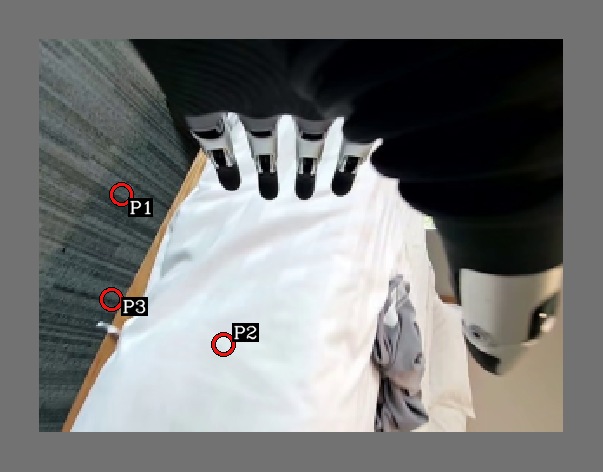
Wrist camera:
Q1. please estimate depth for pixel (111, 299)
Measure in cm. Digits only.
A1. 60.2

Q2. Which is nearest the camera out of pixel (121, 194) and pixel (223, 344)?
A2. pixel (223, 344)

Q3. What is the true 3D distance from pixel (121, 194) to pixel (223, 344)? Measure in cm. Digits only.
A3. 58.3

